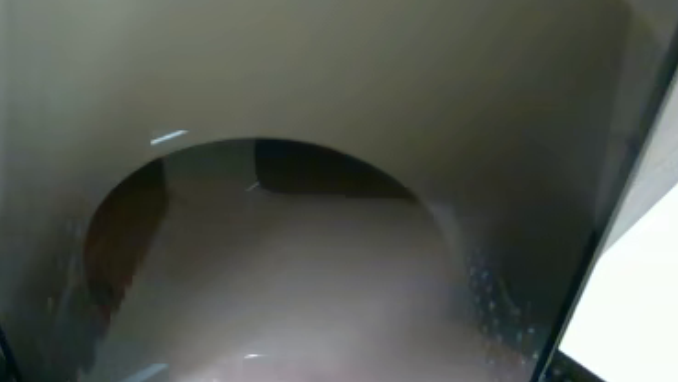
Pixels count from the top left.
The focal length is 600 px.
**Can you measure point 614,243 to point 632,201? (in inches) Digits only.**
5.0

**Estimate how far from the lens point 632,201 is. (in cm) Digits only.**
55.4

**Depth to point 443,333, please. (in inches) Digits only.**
3.5

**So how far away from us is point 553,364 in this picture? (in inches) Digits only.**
3.4

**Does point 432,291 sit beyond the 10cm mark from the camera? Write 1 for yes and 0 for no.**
0

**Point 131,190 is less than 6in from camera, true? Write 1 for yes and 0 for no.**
1

